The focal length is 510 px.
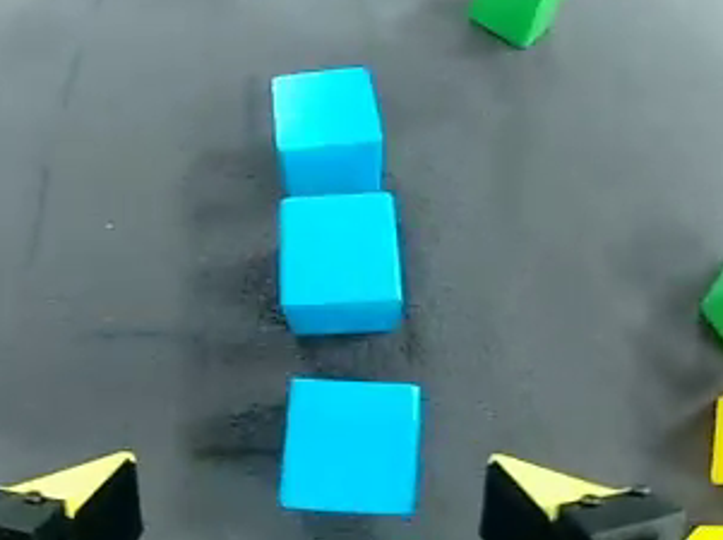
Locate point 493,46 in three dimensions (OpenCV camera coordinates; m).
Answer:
(0.058, -0.094, 0.195)

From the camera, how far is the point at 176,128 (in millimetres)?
178

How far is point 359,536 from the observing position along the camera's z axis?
12.7 centimetres

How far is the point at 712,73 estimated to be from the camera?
0.20m

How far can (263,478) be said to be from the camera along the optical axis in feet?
0.43

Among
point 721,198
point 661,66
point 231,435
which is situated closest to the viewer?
point 231,435

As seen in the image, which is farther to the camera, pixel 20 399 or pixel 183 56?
pixel 183 56

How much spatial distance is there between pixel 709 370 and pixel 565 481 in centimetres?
9.9

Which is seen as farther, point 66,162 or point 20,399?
point 66,162

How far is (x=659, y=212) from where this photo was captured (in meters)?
0.17

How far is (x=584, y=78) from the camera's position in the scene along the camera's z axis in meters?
0.19

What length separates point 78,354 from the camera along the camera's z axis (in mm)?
144

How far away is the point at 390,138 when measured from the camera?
0.18 meters

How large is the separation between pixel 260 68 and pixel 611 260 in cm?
15.0

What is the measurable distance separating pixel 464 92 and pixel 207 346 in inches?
5.20

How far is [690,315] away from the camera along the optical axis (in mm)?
152

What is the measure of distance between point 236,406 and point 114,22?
193mm

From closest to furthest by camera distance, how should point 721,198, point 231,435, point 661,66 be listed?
point 231,435
point 721,198
point 661,66

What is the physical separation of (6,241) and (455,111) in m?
0.18

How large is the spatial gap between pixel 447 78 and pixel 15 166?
0.18 m

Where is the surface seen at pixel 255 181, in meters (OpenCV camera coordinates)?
(-0.036, -0.031, 0.169)

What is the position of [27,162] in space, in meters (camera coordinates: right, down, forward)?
(-0.137, -0.046, 0.173)
